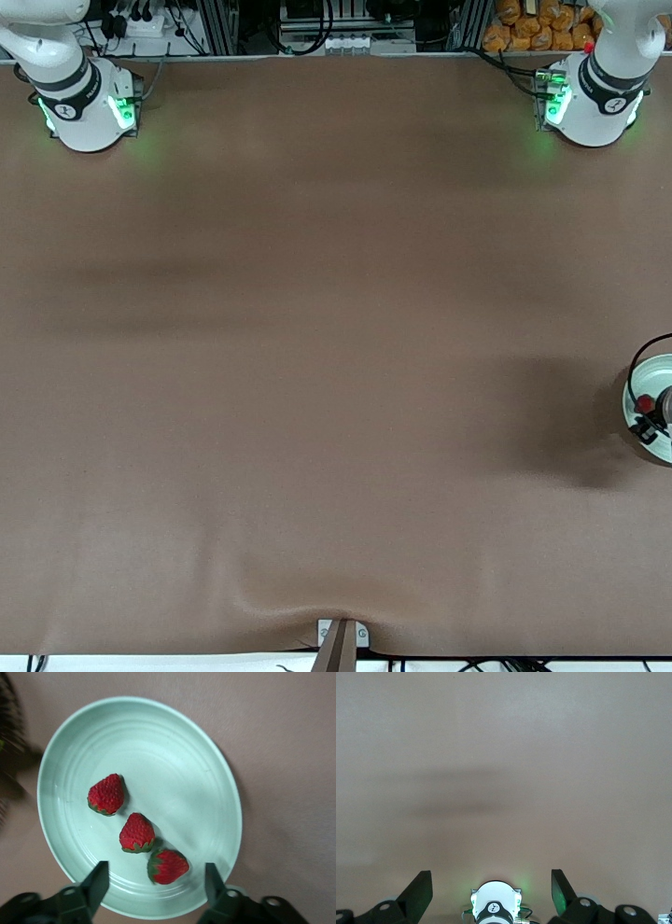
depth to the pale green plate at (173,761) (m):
0.174
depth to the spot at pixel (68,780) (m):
0.206
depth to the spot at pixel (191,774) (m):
0.171
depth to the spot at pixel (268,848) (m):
0.171
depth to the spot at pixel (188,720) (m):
0.147
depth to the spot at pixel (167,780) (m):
0.180
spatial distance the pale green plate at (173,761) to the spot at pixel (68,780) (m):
0.111
